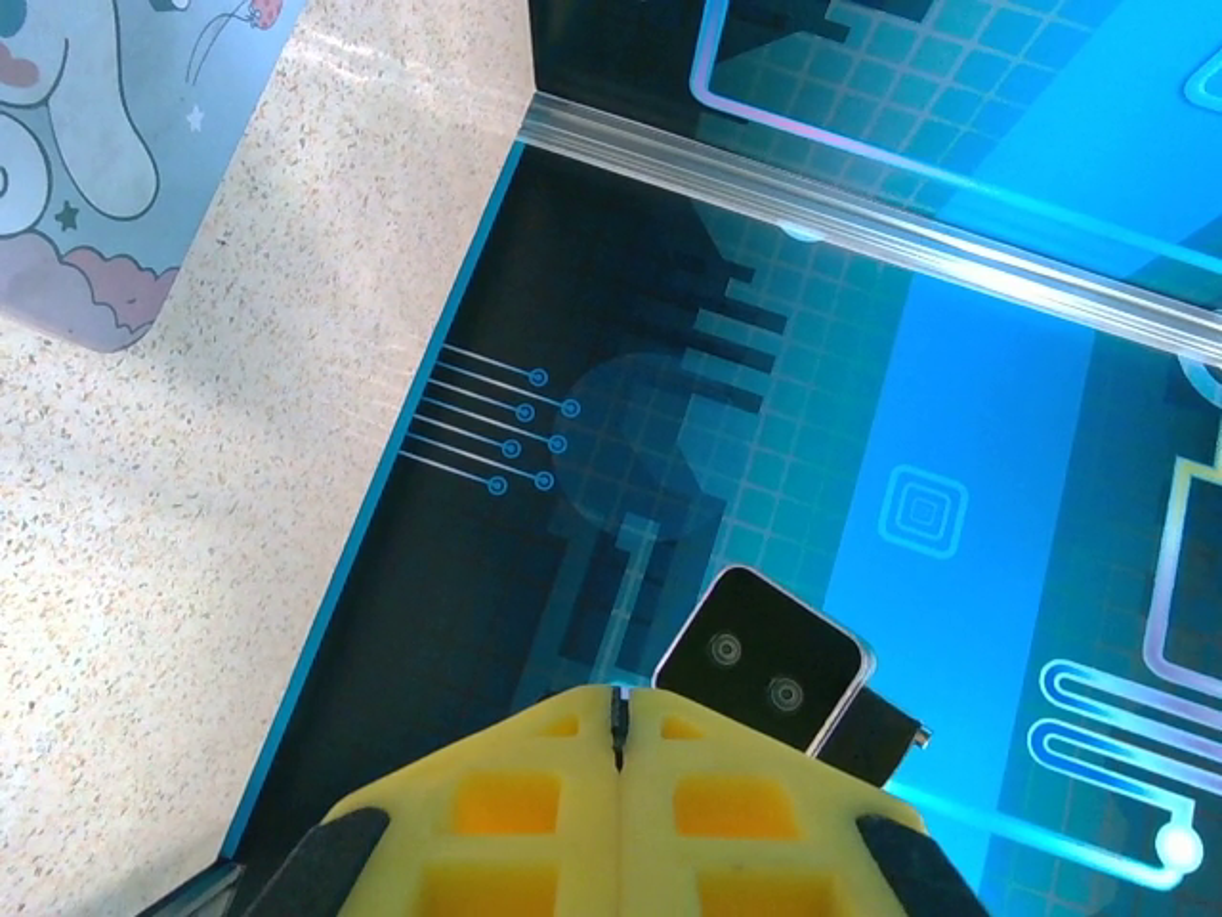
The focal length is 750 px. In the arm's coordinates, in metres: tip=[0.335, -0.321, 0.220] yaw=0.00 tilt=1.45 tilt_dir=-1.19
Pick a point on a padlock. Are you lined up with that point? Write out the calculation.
Padlock: pixel (760, 660)
Going straight down, the gripper lands: left of the image
Offset right in the image: about -0.010 m, after correcting for the viewing angle (in raw pixels, the point is right of the landing spot)
Offset up in the image: about -0.087 m
Image right, in the arm's axes = (cos(yaw), sin(yaw)) = (cos(0.00), sin(0.00)) = (1.000, 0.000)
Image up, in the arm's axes = (-sin(yaw), cos(yaw)) = (0.000, 1.000)
Move = offset right * image right + offset up * image up = -0.010 * (1.000, 0.000) + (-0.087) * (0.000, 1.000) = (-0.010, -0.087) m
New position = tip + move = (0.335, -0.321) + (-0.010, -0.087) = (0.325, -0.408) m
Distance to move = sqrt((-0.010)^2 + (-0.087)^2) = 0.088 m
Lined up (within 0.02 m)? 0.088 >= 0.02, so no
